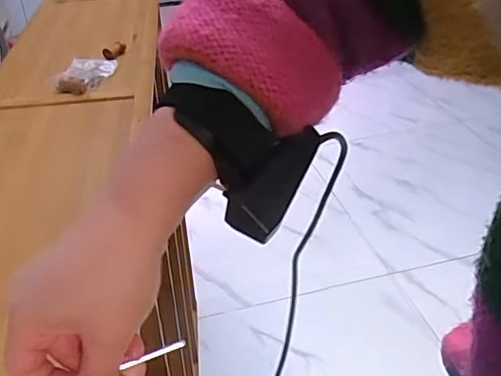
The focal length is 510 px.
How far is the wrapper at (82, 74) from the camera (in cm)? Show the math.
Opposite edges: (57, 76), (111, 76)
Physical size ≈ 7.4 cm
Size in the image = 111 - 57 = 54 px
Distance from the camera = focal length * physical size / size in the image = 510 * 7.4 / 54 = 69.9 cm
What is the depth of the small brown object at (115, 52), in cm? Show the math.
Opposite edges: (103, 56), (126, 45)
Physical size ≈ 3.8 cm
Size in the image = sqrt((126 - 103)^2 + (56 - 45)^2) = 25 px
Distance from the camera = focal length * physical size / size in the image = 510 * 3.8 / 25 = 77.5 cm
